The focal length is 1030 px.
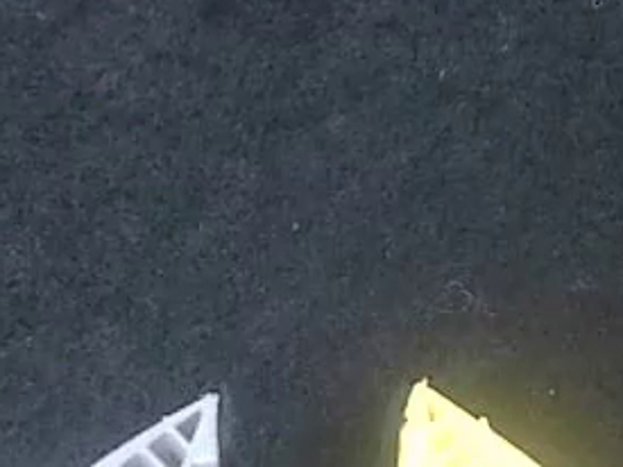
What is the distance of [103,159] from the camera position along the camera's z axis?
0.174m

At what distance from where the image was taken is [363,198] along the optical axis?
0.178 m

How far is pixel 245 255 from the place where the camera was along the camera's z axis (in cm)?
17.4

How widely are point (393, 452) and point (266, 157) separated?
0.054 meters

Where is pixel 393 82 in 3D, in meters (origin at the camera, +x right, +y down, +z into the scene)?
(0.014, -0.027, 0.183)

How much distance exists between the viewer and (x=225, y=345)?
0.170 metres

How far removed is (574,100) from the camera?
187mm

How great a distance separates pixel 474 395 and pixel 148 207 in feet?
0.209

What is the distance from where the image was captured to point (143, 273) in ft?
0.560

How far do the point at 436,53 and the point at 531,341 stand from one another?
54mm

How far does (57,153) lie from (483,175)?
0.240 feet

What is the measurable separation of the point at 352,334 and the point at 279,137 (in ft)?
0.119

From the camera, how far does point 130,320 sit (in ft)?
0.554

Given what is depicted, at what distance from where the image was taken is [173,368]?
6.63 inches

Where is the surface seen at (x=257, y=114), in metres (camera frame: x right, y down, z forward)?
(-0.009, -0.020, 0.179)

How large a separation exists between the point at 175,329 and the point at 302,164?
3.6cm

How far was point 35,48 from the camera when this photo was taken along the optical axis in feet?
0.576

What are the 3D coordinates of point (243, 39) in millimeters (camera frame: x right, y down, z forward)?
(-12, -34, 181)
